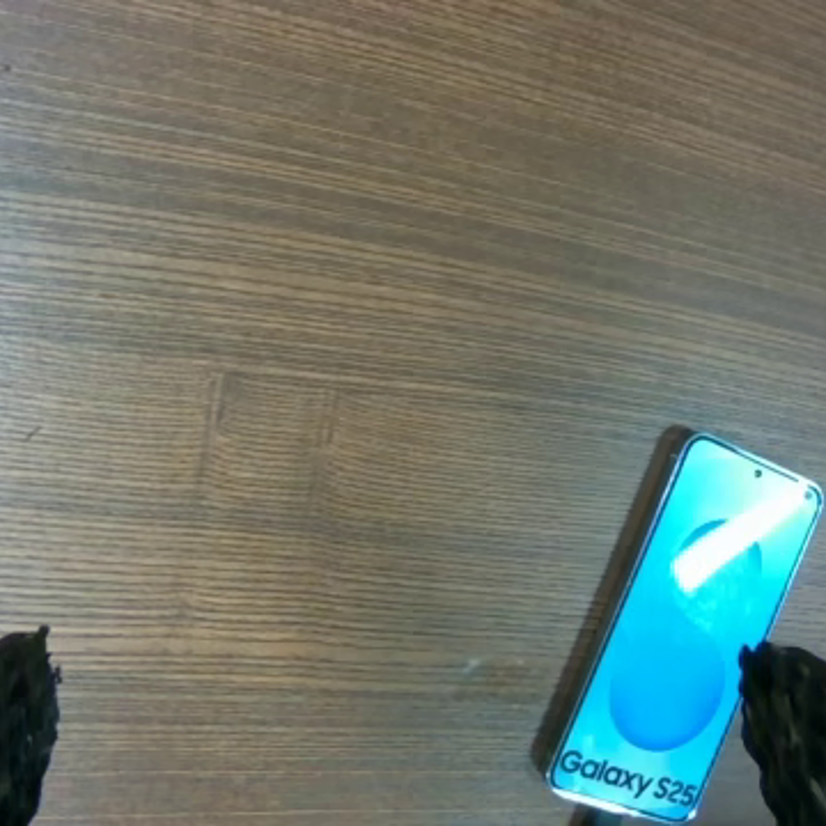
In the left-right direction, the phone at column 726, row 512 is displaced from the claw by 120 millimeters right.
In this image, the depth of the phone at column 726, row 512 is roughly 285 millimeters.
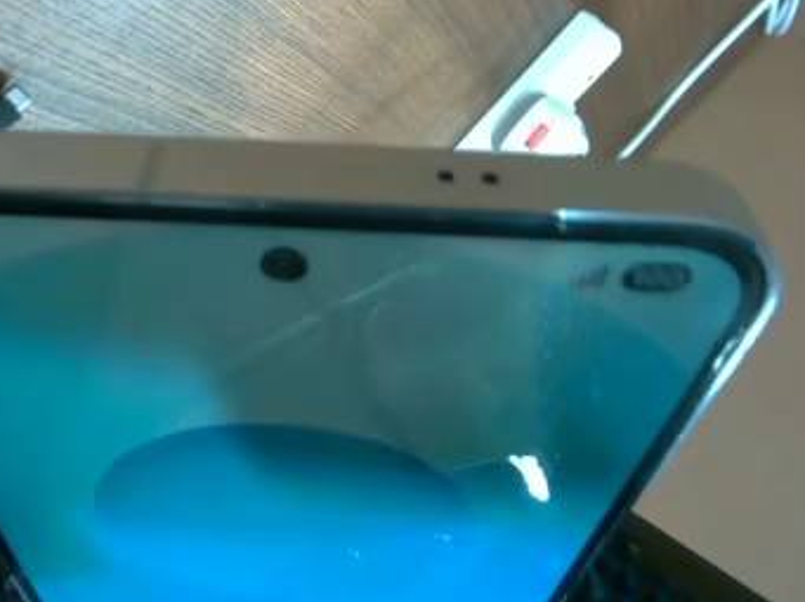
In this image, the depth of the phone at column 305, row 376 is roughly 64 millimeters.
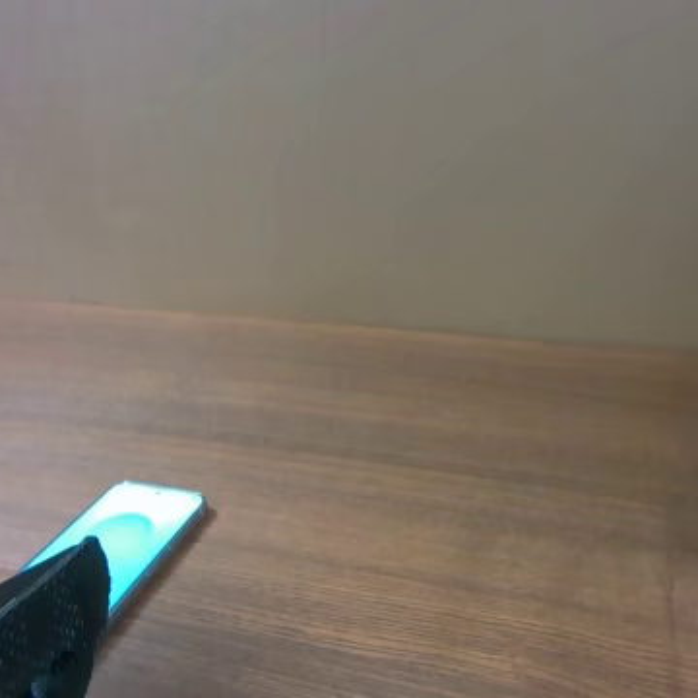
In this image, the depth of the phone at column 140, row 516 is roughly 378 millimeters.
